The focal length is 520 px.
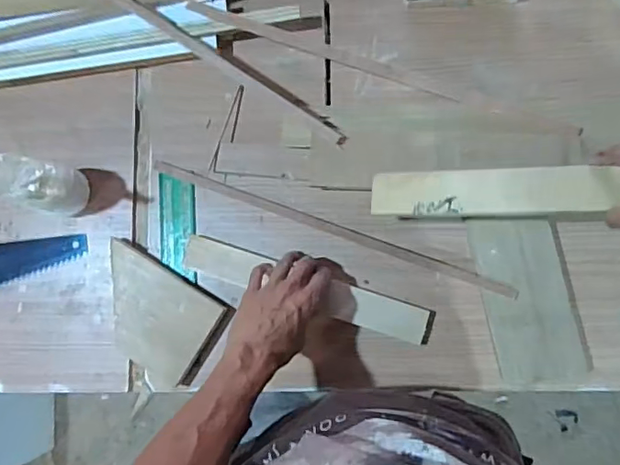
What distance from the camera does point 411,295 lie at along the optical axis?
65.4 cm

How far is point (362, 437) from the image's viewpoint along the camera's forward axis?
40.1 cm

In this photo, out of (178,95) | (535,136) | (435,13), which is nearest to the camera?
(535,136)

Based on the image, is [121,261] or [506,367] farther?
[121,261]

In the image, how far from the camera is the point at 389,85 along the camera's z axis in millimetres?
668

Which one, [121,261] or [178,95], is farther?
[178,95]

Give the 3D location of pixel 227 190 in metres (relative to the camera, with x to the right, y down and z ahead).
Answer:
(-0.107, -0.055, 0.691)

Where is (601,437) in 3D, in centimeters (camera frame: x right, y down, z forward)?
(74.2, 52.4, 128.2)

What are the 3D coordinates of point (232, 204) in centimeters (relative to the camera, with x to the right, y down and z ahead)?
(-10.0, -3.7, 68.9)

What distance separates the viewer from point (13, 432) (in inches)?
50.87

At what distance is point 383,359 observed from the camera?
63.9cm

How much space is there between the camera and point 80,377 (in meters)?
0.699

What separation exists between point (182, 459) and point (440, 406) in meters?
0.254

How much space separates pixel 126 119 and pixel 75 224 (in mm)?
155

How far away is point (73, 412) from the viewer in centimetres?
146.4

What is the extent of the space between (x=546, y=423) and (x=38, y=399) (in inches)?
51.06

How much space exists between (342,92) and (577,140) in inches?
11.69

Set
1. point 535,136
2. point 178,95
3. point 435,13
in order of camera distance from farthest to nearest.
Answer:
point 178,95 → point 435,13 → point 535,136

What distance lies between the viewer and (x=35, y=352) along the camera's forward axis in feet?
2.329

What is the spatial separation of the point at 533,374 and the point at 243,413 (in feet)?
1.139

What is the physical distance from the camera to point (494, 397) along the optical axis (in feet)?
4.342

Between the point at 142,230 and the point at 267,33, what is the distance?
0.304 m
